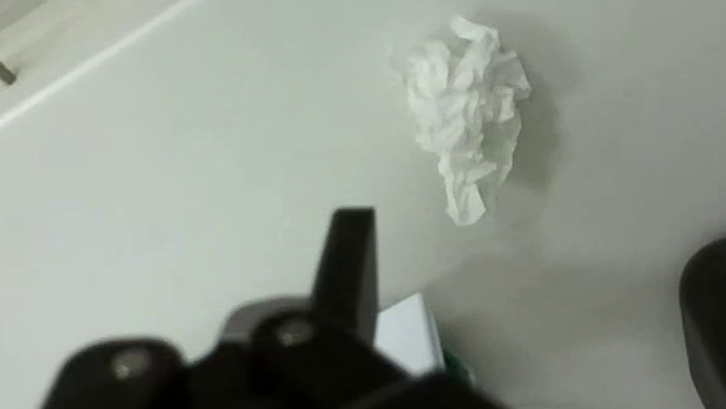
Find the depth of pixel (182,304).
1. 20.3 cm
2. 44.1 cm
2
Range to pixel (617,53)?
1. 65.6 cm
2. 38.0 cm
2
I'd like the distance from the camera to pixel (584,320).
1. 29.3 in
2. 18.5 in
2
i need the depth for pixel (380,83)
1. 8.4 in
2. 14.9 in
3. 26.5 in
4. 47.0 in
2
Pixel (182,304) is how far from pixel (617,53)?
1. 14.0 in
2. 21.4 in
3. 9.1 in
3
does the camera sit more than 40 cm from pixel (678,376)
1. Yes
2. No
1
